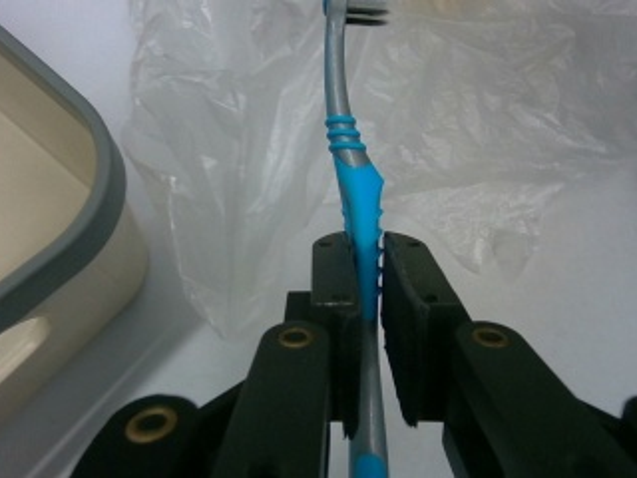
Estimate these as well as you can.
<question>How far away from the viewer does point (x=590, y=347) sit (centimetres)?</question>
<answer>Close to 22.3 centimetres.</answer>
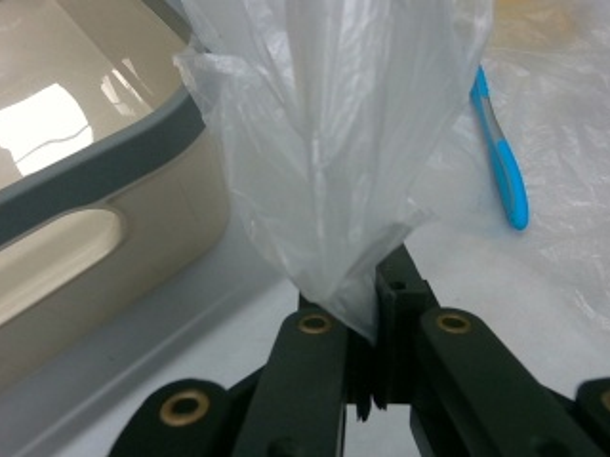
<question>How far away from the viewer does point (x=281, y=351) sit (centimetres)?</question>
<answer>Close to 6.8 centimetres.</answer>
